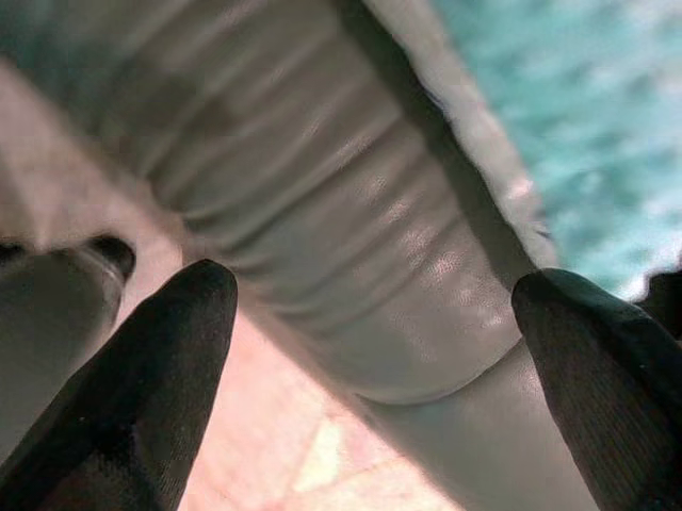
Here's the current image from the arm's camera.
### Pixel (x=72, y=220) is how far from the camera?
562 mm.

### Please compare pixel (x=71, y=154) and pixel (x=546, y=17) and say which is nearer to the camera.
Pixel (x=546, y=17).

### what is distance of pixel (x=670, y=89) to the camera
130 mm.

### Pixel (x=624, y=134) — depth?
135 mm.

